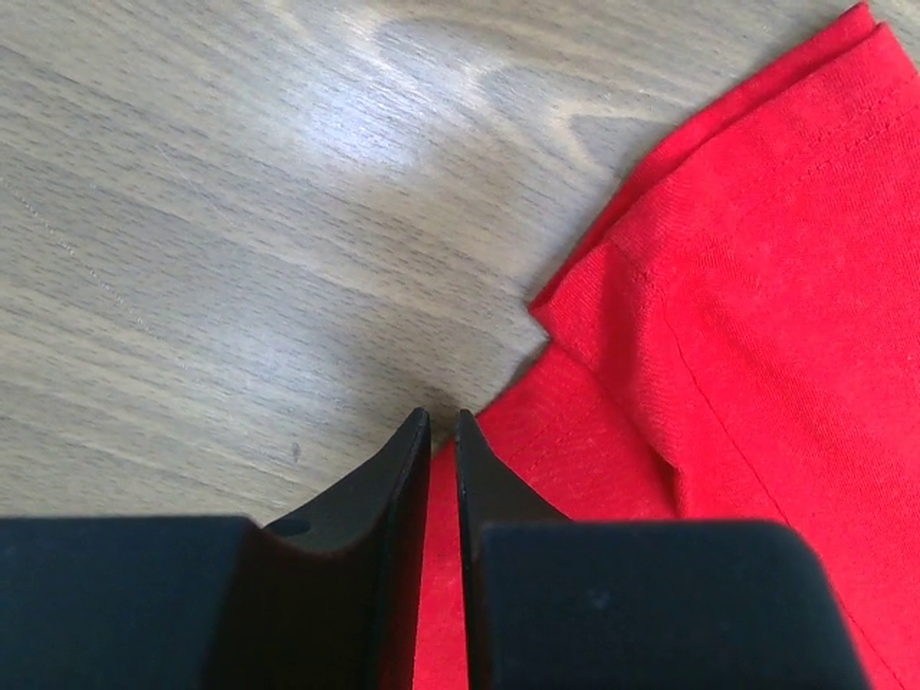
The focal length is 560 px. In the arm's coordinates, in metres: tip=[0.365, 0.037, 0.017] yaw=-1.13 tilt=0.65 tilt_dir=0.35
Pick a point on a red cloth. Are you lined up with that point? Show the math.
Red cloth: at (726, 373)
Going straight down, the gripper lands at: (439, 418)
Error right in the image: about 0.078 m
Error up in the image: about 0.012 m
Image right, in the arm's axes = (cos(yaw), sin(yaw)) = (cos(-1.13), sin(-1.13)) = (0.427, -0.904)
Image up, in the arm's axes = (-sin(yaw), cos(yaw)) = (0.904, 0.427)
Move = error right * image right + error up * image up = 0.078 * (0.427, -0.904) + 0.012 * (0.904, 0.427) = (0.044, -0.065) m
Target = tip + move = (0.365, 0.037) + (0.044, -0.065) = (0.409, -0.028) m
Distance to move = sqrt(0.044^2 + (-0.065)^2) = 0.078 m
Lined up (within 0.02 m)? 0.078 >= 0.02, so no
